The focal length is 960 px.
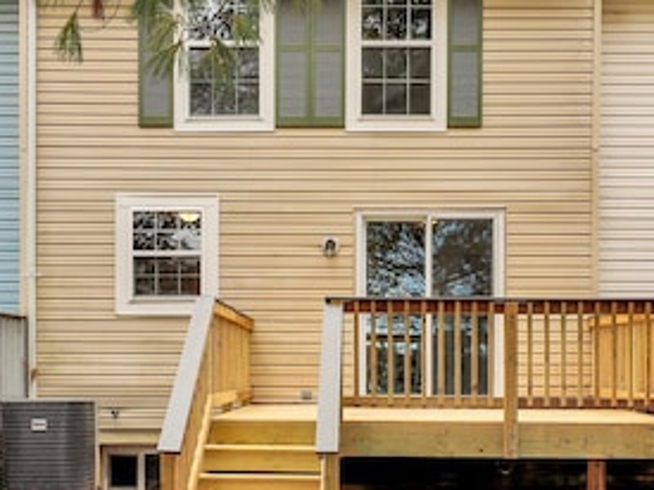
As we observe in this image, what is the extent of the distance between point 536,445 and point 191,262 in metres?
3.86

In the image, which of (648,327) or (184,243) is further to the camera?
(184,243)

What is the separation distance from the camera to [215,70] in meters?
4.60

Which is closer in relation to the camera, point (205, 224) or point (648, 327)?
point (648, 327)

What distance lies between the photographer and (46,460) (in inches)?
295

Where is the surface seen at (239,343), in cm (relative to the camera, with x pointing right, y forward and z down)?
(-75, 814, 84)

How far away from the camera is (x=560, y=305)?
6470 millimetres

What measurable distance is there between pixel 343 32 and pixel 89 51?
2.35 metres

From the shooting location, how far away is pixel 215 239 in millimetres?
8931

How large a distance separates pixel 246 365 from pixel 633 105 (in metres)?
4.47

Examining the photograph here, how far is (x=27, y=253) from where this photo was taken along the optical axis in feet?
29.1

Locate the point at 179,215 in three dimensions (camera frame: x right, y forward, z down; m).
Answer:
(-1.37, 9.00, -0.27)

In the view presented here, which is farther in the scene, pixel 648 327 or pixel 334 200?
pixel 334 200

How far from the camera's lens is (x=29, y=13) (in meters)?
8.98

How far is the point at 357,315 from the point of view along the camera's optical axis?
6686 millimetres

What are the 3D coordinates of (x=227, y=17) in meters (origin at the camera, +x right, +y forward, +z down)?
(-0.50, 4.87, -1.13)

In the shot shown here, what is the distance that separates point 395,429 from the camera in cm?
651

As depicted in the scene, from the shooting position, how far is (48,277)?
8873 millimetres

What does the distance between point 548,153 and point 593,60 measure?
949mm

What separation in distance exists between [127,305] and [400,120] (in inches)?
120

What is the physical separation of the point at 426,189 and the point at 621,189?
1937mm
